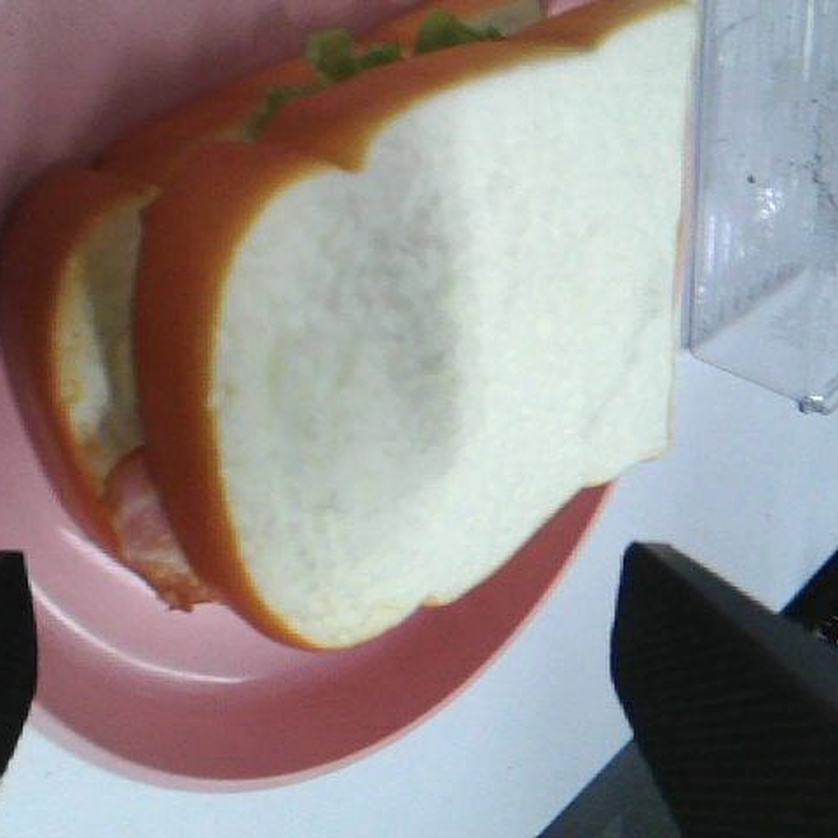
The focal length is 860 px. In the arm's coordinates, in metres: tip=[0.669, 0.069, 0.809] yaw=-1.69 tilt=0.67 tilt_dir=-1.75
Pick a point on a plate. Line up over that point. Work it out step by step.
Plate: at (177, 699)
Where the gripper would land: (243, 543)
Gap right in the picture ≈ 0.007 m (measured in the arm's xy plane; from this camera angle, the point appears left of the landing spot)
Gap up in the picture ≈ -0.063 m
Picture right, in the arm's axes = (cos(yaw), sin(yaw)) = (cos(-1.69), sin(-1.69)) = (-0.119, -0.993)
Picture up, in the arm's axes = (-sin(yaw), cos(yaw)) = (0.993, -0.119)
Move = gap right * picture right + gap up * picture up = 0.007 * (-0.119, -0.993) + (-0.063) * (0.993, -0.119) = (-0.063, 0.001) m
Target = tip + move = (0.669, 0.069) + (-0.063, 0.001) = (0.606, 0.070) m
Length of the move = sqrt((-0.063)^2 + 0.001^2) = 0.063 m
Lined up already (within 0.02 m)? 0.063 >= 0.02, so no
